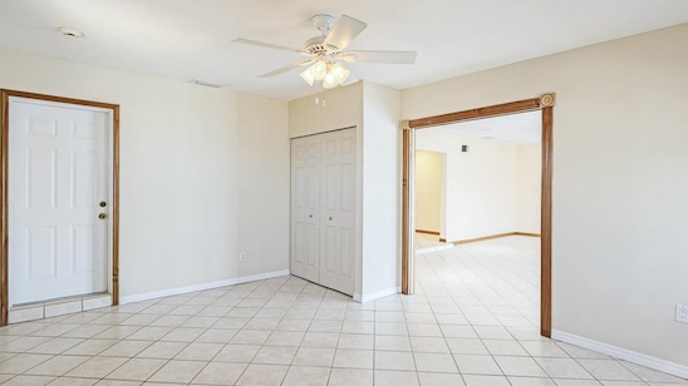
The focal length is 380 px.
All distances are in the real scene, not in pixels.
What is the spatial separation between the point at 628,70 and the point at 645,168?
745 mm

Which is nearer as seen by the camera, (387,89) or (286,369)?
(286,369)

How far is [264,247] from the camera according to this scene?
5.11 meters

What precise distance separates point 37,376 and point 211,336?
1137 mm

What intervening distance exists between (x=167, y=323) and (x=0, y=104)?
2.42 m

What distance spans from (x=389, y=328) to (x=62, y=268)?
10.8ft

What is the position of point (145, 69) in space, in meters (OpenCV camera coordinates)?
(-2.05, -1.27, 3.86)

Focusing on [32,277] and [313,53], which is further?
[32,277]

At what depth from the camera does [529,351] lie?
116 inches

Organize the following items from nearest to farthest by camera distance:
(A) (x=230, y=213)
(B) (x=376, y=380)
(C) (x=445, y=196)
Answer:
(B) (x=376, y=380)
(A) (x=230, y=213)
(C) (x=445, y=196)

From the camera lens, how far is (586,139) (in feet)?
9.84

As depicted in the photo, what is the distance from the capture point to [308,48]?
8.16 ft

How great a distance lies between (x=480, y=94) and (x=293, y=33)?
6.46 ft

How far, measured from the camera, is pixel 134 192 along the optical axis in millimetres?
4046

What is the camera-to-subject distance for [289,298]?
167 inches

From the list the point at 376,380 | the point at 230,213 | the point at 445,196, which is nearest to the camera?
the point at 376,380

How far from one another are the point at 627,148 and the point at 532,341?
1.70 meters

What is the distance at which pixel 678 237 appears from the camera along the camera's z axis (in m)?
2.58

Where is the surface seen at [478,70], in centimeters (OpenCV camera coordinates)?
(133, -121, 368)

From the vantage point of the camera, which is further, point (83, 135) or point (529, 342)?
point (83, 135)

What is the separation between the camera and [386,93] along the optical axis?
433 centimetres

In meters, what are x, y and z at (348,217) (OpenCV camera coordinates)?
(0.05, 0.28, 4.40)

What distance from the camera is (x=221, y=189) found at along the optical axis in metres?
4.69
